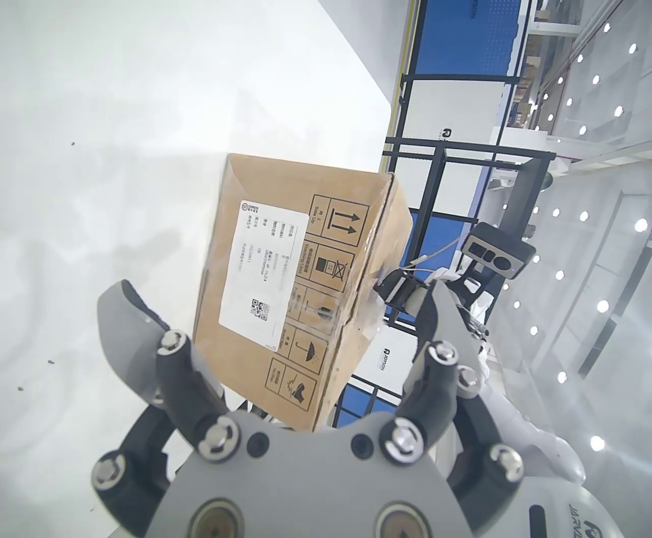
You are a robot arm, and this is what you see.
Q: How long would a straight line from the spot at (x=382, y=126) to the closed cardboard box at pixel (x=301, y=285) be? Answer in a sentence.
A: They're about 0.621 meters apart.
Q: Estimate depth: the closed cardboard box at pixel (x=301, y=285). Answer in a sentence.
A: Its depth is about 0.207 meters.
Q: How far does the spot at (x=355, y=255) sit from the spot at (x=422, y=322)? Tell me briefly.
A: Approximately 0.084 meters.
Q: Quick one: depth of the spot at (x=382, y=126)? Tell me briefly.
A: Roughly 0.637 meters.
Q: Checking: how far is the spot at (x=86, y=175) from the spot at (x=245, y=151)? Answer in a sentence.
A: My estimate is 0.145 meters.
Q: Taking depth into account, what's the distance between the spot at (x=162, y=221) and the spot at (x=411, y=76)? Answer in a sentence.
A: My estimate is 3.250 meters.
